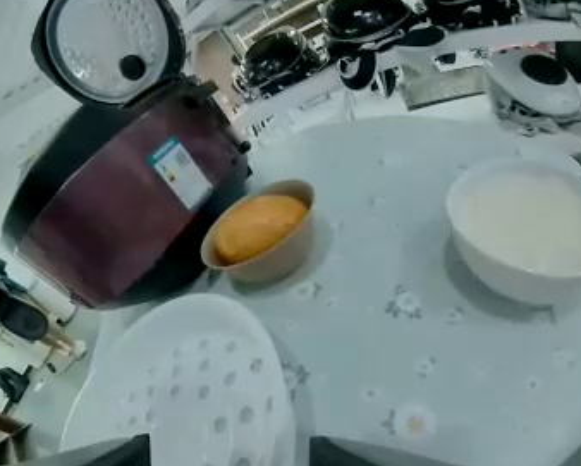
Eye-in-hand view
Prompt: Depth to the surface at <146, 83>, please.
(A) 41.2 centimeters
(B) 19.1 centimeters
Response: A

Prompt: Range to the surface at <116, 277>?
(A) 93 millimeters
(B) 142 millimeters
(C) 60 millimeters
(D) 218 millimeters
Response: D

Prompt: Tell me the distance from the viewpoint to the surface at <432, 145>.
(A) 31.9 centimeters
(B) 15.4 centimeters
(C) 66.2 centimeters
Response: A

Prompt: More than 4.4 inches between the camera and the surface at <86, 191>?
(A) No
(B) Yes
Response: B

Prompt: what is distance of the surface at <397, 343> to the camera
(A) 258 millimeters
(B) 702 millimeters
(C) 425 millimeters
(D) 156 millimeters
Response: D

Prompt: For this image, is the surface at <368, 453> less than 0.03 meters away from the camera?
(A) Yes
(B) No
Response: B

